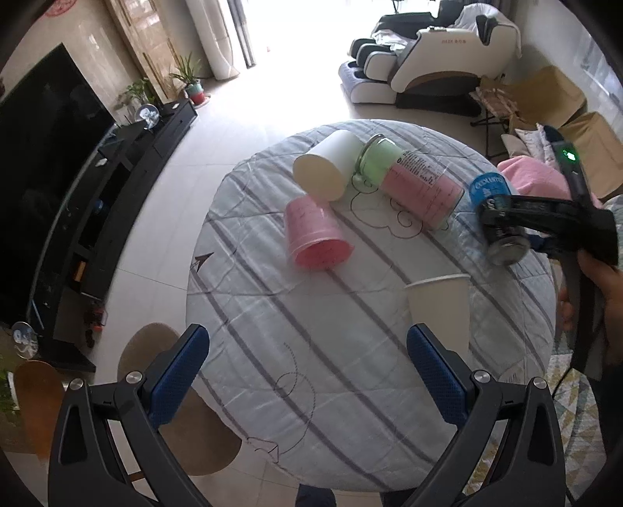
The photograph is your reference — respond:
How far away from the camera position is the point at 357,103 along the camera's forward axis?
149.1 centimetres

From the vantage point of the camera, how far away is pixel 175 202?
4.163ft

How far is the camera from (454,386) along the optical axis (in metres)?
0.06

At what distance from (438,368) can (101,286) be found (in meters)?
1.58

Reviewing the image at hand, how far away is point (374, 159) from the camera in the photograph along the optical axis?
27.0 cm

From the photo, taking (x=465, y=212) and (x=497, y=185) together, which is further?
(x=465, y=212)

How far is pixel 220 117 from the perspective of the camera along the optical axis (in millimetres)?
1565

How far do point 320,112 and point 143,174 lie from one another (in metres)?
1.27

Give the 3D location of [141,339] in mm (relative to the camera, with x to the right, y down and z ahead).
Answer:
(-479, 241, 545)

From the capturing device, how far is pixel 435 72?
1.04 m

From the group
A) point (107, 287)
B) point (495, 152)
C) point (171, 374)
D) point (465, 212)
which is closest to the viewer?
point (171, 374)

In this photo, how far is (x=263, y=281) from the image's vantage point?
0.906ft

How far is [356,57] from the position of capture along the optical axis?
128.4 cm

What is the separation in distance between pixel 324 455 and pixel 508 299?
0.30 metres

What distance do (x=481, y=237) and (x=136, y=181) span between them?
1.67 metres

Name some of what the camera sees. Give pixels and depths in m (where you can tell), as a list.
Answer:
- pink-and-green glass [425,191]
- green mug [376,160]: 0.269 m
- black cabinet [129,176]: 1.117 m
- white paper cup [440,308]: 0.191 m
- pink cup [312,238]: 0.226 m
- round table [312,390]: 0.225 m

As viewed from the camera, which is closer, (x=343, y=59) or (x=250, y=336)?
(x=250, y=336)

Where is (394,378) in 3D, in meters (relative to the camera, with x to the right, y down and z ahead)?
(0.095, 0.130, 0.221)
